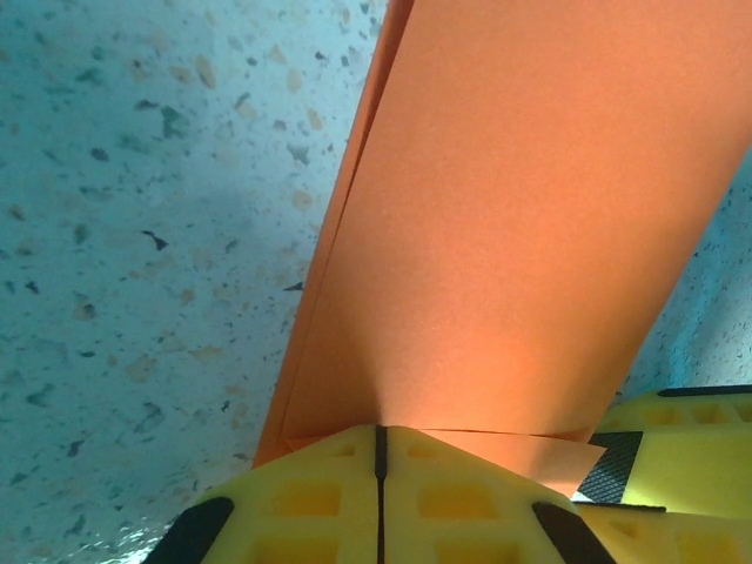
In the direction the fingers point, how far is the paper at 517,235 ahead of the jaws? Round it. 0.02 m
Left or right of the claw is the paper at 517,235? Right
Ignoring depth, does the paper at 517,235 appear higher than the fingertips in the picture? Yes
